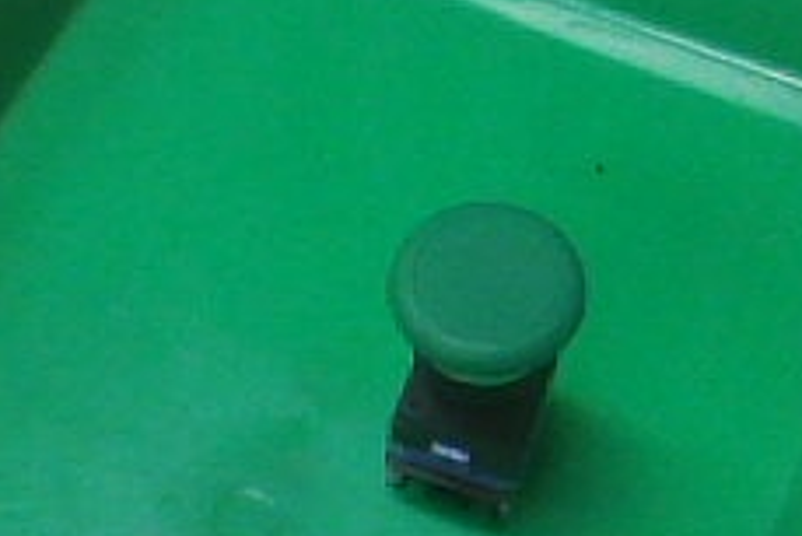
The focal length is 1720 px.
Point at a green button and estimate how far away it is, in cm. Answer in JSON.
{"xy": [488, 285], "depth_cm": 33.1}
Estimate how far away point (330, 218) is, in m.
0.429
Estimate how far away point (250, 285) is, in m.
0.420
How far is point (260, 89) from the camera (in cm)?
44.7
